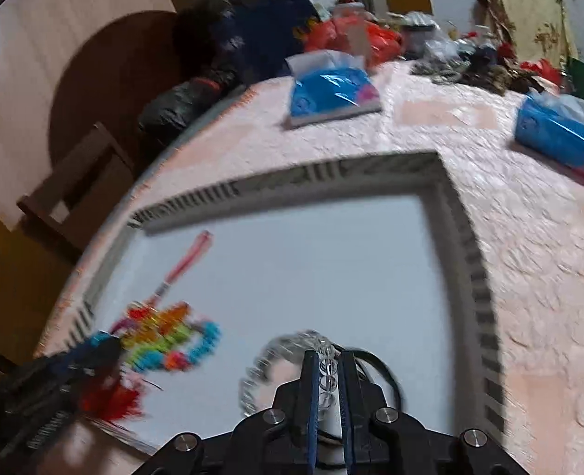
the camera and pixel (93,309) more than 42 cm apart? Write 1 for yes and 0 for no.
0
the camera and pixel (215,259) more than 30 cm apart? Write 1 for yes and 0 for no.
0
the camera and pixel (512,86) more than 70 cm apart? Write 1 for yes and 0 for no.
0
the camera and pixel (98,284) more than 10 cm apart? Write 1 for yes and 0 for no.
1
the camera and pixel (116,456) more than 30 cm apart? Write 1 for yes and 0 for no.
0
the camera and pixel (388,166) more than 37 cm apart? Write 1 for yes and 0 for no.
0
